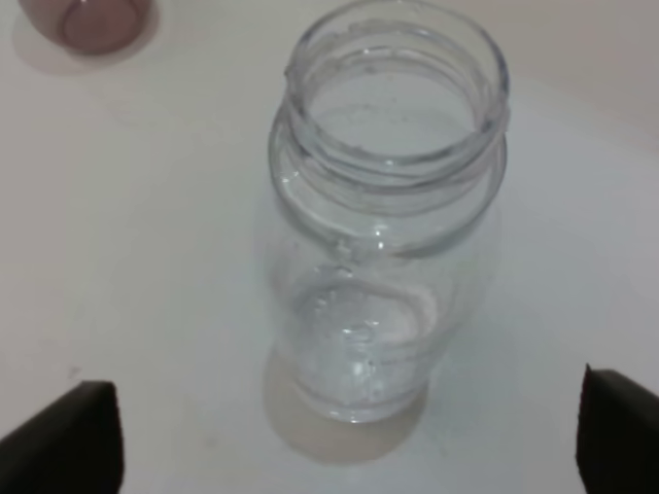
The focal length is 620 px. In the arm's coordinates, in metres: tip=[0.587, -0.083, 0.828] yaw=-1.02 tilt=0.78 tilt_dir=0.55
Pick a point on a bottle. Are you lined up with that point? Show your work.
Bottle: at (342, 273)
Going straight down, the gripper lands at: (340, 458)
Error right in the picture ≈ 0.002 m
Error up in the picture ≈ 0.076 m
Picture right, in the arm's axes = (cos(yaw), sin(yaw)) = (cos(-1.02), sin(-1.02)) = (0.523, -0.852)
Picture up, in the arm's axes = (-sin(yaw), cos(yaw)) = (0.852, 0.523)
Move = error right × picture right + error up × picture up = 0.002 × (0.523, -0.852) + 0.076 × (0.852, 0.523) = (0.066, 0.038) m
Target = tip + move = (0.587, -0.083) + (0.066, 0.038) = (0.653, -0.045) m
Distance to move = √(0.066² + 0.038²) = 0.076 m
Lined up (within 0.02 m)? 0.076 ≥ 0.02, so no
